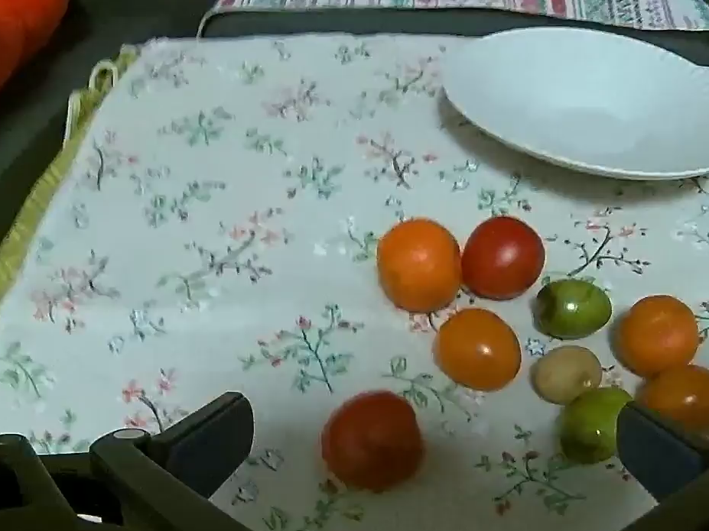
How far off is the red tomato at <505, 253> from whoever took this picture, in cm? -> Maybe 27 cm.
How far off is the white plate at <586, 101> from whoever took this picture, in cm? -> Maybe 41 cm.
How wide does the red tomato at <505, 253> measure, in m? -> Just about 0.04 m.
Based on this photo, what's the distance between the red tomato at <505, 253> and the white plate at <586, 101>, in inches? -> Best guess: 8 in.
